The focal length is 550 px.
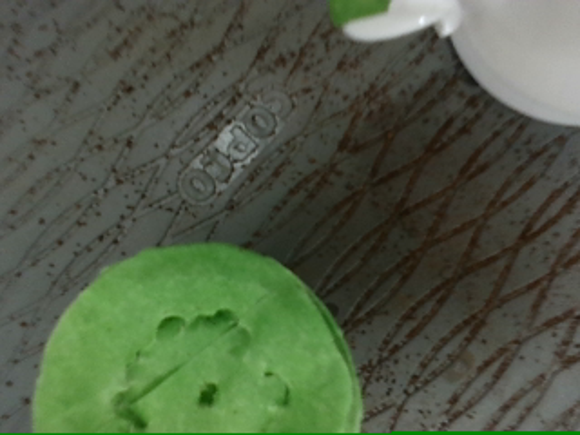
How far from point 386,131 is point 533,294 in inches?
2.02

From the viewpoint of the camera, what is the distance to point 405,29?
0.317 ft

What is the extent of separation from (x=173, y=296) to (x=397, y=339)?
59mm

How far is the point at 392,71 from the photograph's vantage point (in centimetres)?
13.7

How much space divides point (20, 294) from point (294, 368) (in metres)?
0.08

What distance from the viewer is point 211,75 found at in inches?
5.40

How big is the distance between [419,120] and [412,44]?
0.76 inches

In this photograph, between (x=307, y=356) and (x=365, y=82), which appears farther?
(x=365, y=82)

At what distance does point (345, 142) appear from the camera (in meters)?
0.14

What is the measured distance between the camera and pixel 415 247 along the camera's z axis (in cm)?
13.2

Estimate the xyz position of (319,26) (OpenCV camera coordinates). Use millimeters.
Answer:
(5, -47, 138)

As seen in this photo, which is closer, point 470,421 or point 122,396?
point 122,396

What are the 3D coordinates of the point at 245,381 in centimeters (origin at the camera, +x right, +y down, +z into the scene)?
(-0.9, 2.8, 9.6)

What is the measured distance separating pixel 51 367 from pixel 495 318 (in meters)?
0.09

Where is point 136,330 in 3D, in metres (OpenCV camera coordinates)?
(-0.027, 0.019, 0.094)

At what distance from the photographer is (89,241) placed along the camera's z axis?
0.437 feet

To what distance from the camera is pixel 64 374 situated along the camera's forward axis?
0.09 meters

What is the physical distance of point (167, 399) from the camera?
3.79 inches

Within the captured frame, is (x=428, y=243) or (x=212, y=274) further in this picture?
(x=428, y=243)

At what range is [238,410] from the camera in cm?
9.6

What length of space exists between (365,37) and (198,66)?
0.06m
